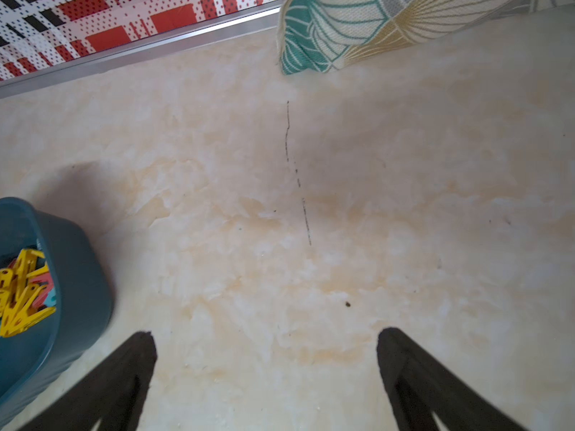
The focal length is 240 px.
Prompt: Give the distance from the end effector fingertips to the yellow clothespin located at column 1, row 293. No need to be exact.
Response: 320 mm

